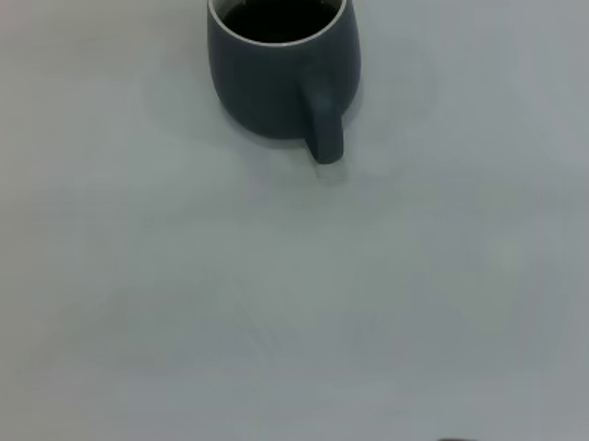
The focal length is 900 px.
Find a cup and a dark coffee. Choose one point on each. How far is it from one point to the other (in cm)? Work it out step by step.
Cup: pixel (289, 86), depth ≈ 53.5 cm
Dark coffee: pixel (273, 18), depth ≈ 58.5 cm
Gap in the image plane ≈ 5.5 cm
Depth gap = 58.5 − 53.5 = 5.0 cm
Distance = √(gap in the image plane² + depth gap²) = √(5.5² + 5.0²) = 7.4 cm
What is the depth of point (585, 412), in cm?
49.9
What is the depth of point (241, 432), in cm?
49.2
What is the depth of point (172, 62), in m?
0.618
